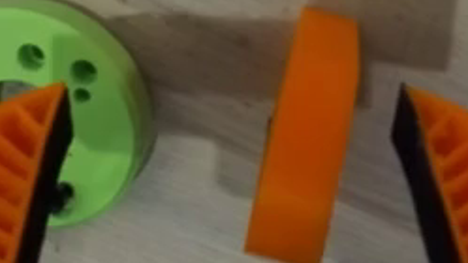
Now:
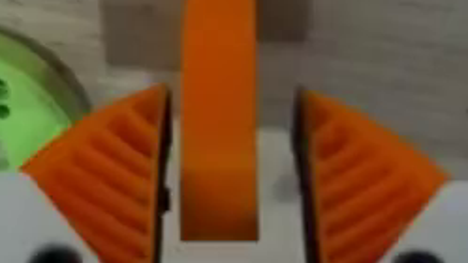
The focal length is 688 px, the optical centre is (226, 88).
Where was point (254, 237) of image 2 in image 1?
out of view
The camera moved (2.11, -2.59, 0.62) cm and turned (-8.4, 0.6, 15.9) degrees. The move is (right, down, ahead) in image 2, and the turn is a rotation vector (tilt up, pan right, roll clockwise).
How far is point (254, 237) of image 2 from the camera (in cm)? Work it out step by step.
Same point in image 1: out of view, so can't triangulate
Depth ≈ 19.1 cm
